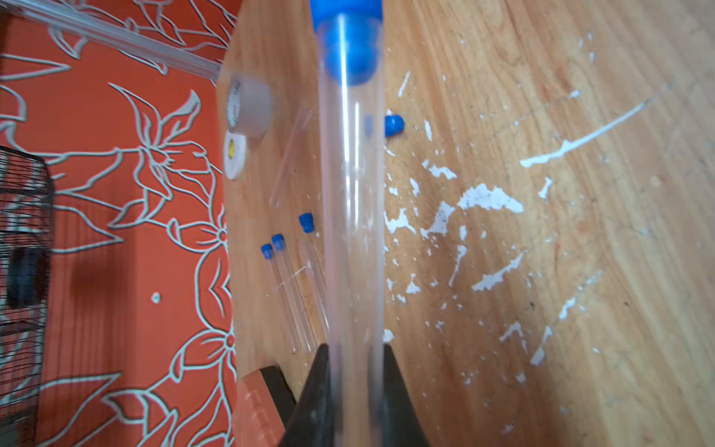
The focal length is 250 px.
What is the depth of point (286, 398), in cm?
33.7
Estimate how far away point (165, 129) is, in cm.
62.6
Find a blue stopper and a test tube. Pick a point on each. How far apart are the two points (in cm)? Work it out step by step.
Blue stopper: at (393, 120), depth ≈ 20.1 cm
Test tube: at (304, 329), depth ≈ 32.4 cm
Offset across the image ≈ 23.2 cm
Depth offset = 32.4 - 20.1 = 12.3 cm
Total distance = √(offset across the image² + depth offset²) = √(23.2² + 12.3²) = 26.3 cm
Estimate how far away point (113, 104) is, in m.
0.570
